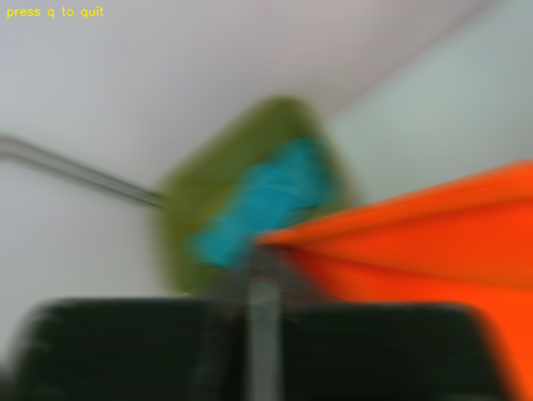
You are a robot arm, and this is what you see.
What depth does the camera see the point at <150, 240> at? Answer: about 646mm
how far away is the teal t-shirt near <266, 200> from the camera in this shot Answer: about 665mm
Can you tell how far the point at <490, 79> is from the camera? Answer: about 542mm
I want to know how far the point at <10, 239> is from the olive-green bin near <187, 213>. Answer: about 333mm
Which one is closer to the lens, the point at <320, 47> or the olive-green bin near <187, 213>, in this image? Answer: the point at <320, 47>
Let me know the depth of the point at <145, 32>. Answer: about 422mm
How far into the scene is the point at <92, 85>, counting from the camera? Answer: about 457mm
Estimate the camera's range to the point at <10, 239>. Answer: about 421mm
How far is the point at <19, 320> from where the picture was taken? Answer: about 381mm
